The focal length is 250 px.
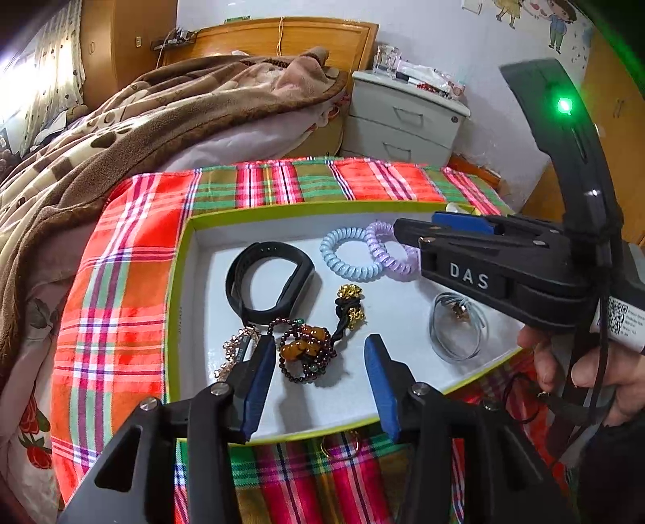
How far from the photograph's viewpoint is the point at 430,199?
268 millimetres

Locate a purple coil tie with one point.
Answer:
(389, 258)

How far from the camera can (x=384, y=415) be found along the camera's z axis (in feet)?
0.25

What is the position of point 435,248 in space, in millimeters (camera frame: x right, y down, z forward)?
(50, -12, 97)

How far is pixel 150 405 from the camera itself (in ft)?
0.21

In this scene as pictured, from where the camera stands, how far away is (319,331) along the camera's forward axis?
12.6 centimetres

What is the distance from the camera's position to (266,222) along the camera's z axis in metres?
0.18

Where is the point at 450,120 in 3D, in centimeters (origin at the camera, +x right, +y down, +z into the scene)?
(42.2, -50.3, 59.9)

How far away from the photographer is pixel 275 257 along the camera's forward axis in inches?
7.31

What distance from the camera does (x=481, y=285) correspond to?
7.9 centimetres

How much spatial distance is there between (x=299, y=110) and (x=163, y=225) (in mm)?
478

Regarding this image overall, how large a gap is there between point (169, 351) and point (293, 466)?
89 millimetres

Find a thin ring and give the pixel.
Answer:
(339, 445)

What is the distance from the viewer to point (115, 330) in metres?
0.13

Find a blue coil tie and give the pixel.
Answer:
(350,258)

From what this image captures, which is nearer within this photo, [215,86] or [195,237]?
[195,237]

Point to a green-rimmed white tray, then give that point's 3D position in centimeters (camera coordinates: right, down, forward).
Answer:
(184, 306), at (-8.4, 1.8, 13.7)

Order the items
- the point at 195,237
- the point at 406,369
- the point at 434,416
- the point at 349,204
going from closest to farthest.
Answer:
the point at 434,416 < the point at 406,369 < the point at 195,237 < the point at 349,204

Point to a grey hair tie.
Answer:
(457, 331)

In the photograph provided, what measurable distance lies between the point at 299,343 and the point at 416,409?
6.9 centimetres

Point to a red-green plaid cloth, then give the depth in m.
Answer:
(121, 283), 0.151 m

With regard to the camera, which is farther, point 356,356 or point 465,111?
point 465,111

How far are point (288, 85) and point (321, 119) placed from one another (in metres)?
0.16
